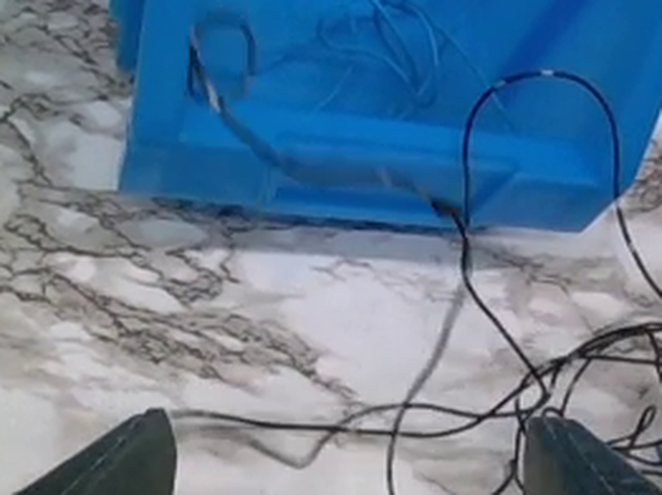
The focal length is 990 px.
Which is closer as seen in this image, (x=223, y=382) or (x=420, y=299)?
(x=223, y=382)

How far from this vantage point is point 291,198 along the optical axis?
29.8cm

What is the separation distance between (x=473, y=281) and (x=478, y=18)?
0.109 meters

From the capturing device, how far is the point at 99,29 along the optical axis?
0.341 meters

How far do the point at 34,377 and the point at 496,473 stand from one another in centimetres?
14.2

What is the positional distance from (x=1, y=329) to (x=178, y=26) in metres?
0.101

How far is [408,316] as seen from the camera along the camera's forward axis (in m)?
0.324

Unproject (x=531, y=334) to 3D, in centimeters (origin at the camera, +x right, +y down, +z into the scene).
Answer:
(6.9, 3.0, 33.5)

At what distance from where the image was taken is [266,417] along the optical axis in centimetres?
29.4

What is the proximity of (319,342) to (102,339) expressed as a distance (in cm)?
6.6

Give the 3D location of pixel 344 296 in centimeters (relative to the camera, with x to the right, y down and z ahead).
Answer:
(0.5, 1.6, 32.1)

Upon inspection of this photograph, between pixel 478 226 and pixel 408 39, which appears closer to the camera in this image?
pixel 478 226

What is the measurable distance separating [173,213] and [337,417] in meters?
0.082

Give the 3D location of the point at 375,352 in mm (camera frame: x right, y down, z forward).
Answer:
(14, 34, 315)

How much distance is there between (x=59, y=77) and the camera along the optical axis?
328mm

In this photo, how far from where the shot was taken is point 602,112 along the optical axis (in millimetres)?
301

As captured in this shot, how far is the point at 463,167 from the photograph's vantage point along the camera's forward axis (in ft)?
0.961

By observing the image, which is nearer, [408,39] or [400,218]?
[400,218]

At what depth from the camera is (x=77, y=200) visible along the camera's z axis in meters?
0.309

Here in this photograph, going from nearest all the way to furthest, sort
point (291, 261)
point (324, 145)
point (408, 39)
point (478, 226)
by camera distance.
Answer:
point (324, 145), point (291, 261), point (478, 226), point (408, 39)

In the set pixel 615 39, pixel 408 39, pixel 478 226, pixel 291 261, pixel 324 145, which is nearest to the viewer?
pixel 324 145

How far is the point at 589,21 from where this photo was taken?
0.311 meters

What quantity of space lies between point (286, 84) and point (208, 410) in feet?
0.396
